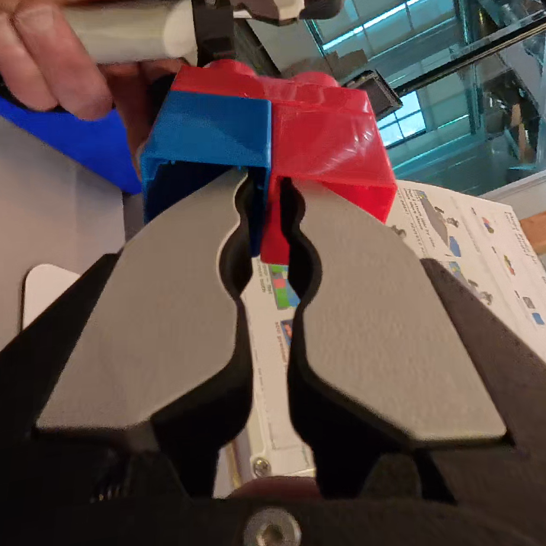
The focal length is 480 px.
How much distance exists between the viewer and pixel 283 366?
37.1cm

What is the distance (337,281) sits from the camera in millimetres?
90

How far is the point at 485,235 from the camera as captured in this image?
554 millimetres

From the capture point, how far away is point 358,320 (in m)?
0.08

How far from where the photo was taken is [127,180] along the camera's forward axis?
58.7 cm

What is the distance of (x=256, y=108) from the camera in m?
0.13

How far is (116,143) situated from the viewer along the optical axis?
0.51 m

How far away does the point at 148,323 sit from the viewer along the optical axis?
0.270ft
